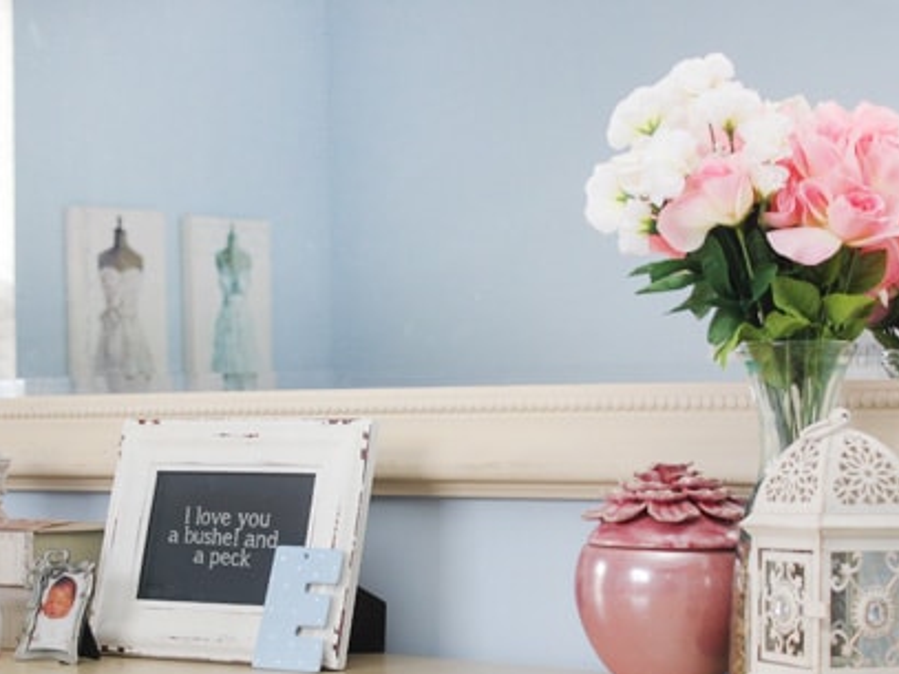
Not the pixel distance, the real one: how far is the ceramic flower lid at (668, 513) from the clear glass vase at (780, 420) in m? Approx. 0.11 m.
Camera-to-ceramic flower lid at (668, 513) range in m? Approx. 2.16 m.
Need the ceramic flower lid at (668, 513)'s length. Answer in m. Approx. 0.12 m.
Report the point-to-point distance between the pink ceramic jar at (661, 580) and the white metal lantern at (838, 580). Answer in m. Approx. 0.19 m.
